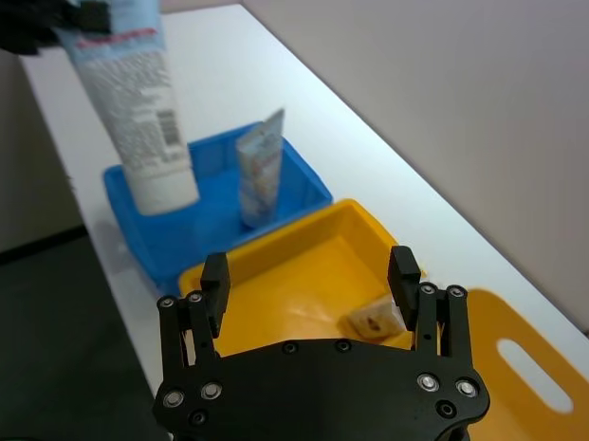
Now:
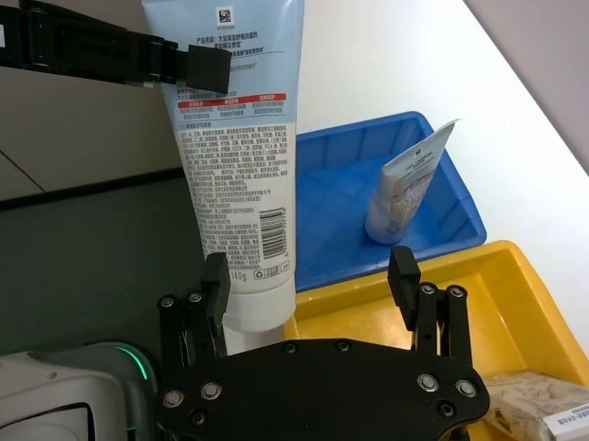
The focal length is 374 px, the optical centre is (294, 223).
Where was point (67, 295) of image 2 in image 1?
out of view
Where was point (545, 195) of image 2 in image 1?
[374, 174]
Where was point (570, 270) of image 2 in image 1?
[401, 220]
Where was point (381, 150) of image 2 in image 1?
hidden
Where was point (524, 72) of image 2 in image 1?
[340, 93]
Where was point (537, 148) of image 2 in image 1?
[360, 143]
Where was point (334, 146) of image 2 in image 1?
[202, 158]
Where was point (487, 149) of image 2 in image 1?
[326, 149]
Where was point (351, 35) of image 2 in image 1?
[201, 78]
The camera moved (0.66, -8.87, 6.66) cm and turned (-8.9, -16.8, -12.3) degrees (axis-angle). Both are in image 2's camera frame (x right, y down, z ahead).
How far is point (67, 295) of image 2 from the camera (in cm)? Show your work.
Match in image 1: out of view, so can't triangulate
Depth by eye: about 121.1 cm
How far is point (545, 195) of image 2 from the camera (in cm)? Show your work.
Match in image 1: (374, 174)
Lens distortion: small
With the camera's turn undone = (374, 174) rotated by (8.9, 16.8, 12.3) degrees = (522, 138)
Parallax in y = 138 - 195 = -57 px
Pixels from centre = 138 - 223 = -85 px
Depth = (focal length * move down - pixels from centre * move ahead) / parallax = (374 * (-8.87) - (-85) * 6.66) / (-57) = (-3317.38 - (-566.1)) / (-57) = -2751.28 / (-57) = 48.3 cm
